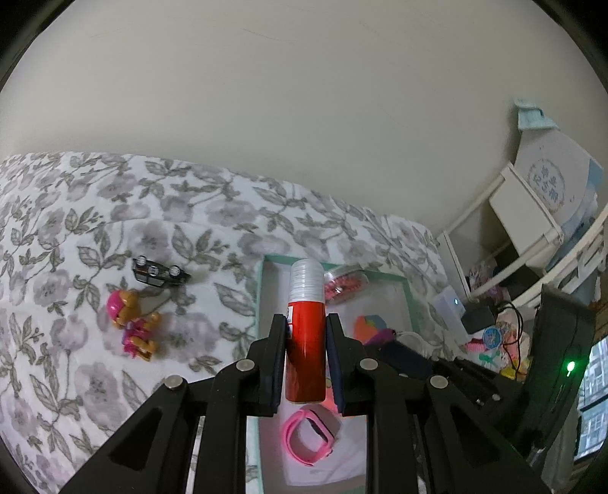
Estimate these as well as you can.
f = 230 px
Question: Of the statements the black toy car seen at (158, 270) is nearer or the white ribbed cap seen at (306, 282) is nearer, regarding closeness to the lens, which one holds?
Answer: The white ribbed cap is nearer

Question: If a photographer sorted just the white ribbed cap seen at (306, 282) and the black toy car seen at (158, 270) into near and far layers, would the black toy car seen at (158, 270) go in the background or the foreground?
Answer: The background

